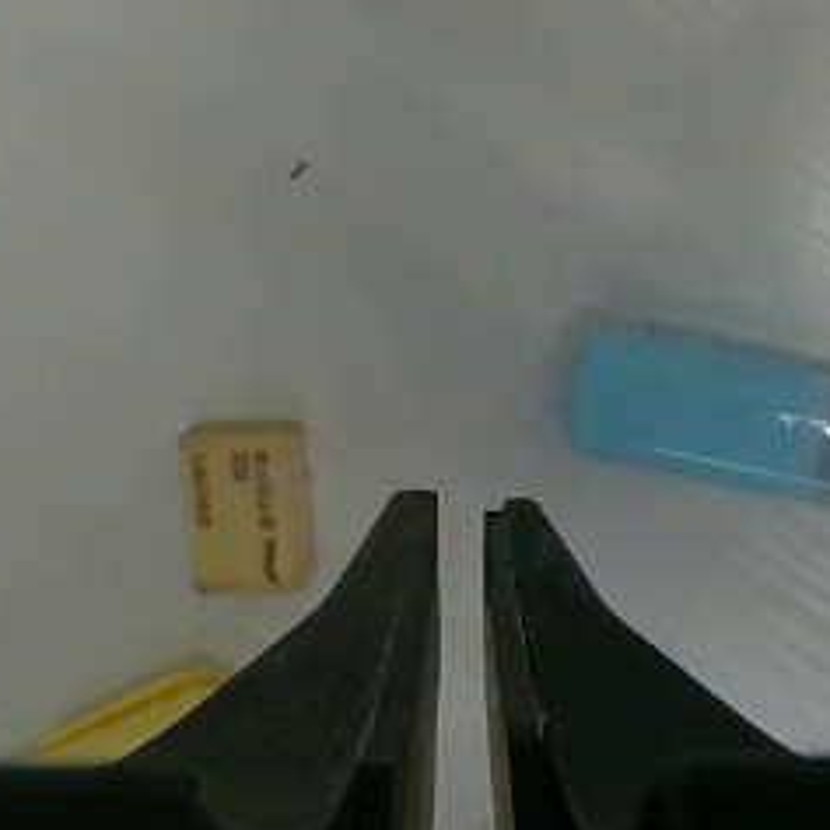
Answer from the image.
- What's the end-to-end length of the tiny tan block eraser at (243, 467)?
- ~0.034 m
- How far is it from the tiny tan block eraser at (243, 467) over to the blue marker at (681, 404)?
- ~0.085 m
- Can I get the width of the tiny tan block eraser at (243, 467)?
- ~0.024 m
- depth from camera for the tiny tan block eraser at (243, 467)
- ~0.265 m
